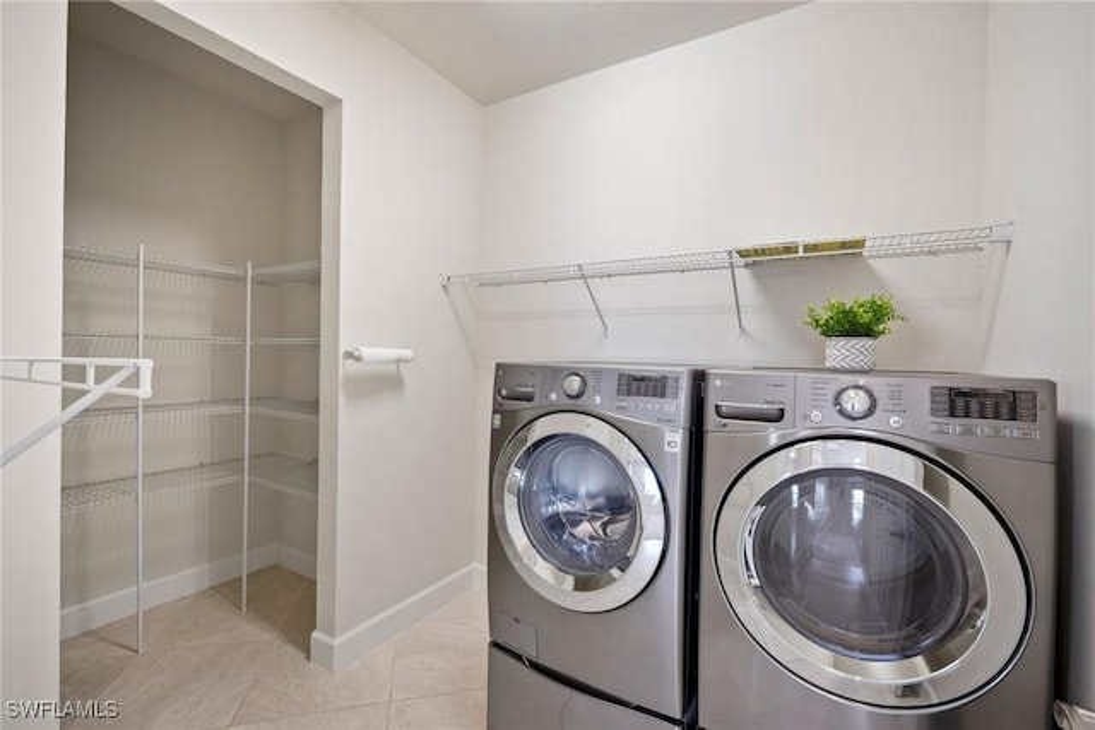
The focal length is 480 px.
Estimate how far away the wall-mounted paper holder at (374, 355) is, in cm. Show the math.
Opposite edges: (343, 354), (414, 356)
Real span ≈ 26.5 cm
Span in the image = √((414 - 343)² + (356 - 354)²) = 71 px
Distance from the camera = focal length · real span / span in the image = 480 · 26.5 / 71 = 179.2 cm
